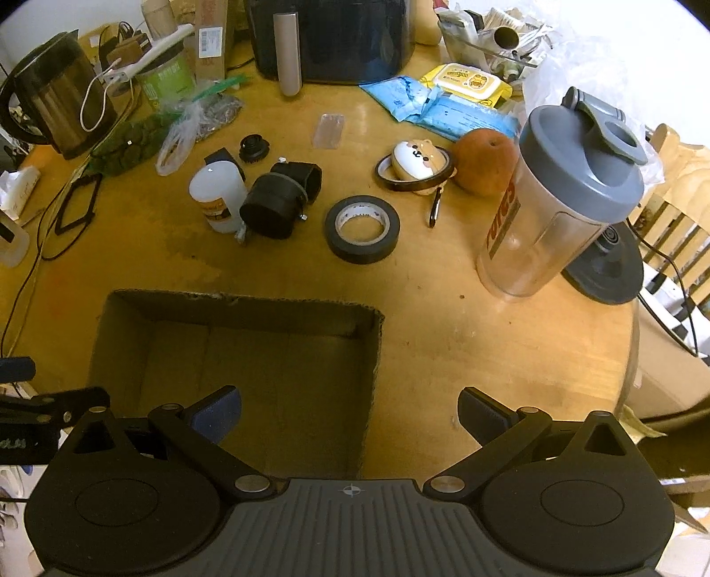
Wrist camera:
the spot at (339, 380) camera depth	27.0 cm
the spot at (390, 209) depth from viewpoint	31.6 cm
the spot at (292, 166) camera depth	31.6 cm
measured depth of the spot at (171, 259)	32.8 cm
farther from camera (the spot at (430, 206) vs the spot at (434, 560))	the spot at (430, 206)
lens-to-spot at (230, 280) distance	31.4 cm
